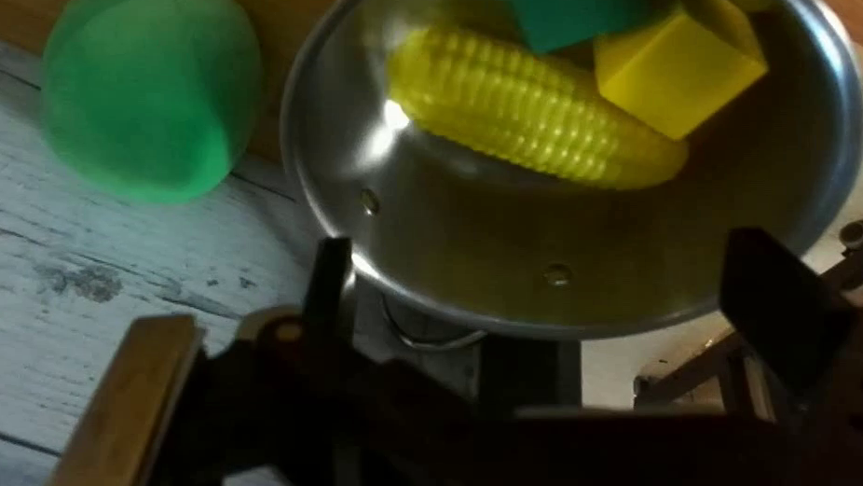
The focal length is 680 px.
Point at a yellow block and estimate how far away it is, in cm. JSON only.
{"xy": [678, 64], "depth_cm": 16.6}
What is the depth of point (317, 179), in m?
0.176
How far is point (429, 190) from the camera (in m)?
0.206
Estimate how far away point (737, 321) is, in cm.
15.6
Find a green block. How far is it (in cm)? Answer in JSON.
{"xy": [153, 62], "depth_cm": 17.6}
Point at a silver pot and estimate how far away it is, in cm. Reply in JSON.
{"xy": [529, 256], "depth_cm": 20.2}
